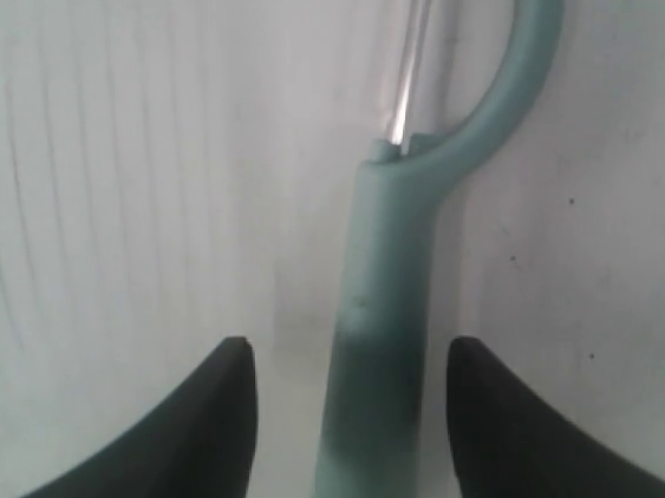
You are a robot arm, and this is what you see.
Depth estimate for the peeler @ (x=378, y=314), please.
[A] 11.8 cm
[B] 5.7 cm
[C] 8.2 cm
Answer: A
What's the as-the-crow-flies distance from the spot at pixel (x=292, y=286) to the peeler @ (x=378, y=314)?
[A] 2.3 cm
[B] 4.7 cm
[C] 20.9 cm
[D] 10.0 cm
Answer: A
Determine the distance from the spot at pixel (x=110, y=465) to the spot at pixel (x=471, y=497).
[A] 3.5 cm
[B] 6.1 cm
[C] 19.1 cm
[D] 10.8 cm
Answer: B
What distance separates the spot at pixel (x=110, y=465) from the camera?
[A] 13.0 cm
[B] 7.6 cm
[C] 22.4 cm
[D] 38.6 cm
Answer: B
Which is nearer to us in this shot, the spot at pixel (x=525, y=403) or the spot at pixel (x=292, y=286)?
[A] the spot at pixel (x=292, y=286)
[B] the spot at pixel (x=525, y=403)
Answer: B
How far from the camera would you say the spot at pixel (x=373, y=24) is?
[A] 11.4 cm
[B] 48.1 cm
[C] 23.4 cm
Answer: A
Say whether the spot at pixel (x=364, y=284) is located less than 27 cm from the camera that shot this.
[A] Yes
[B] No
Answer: A
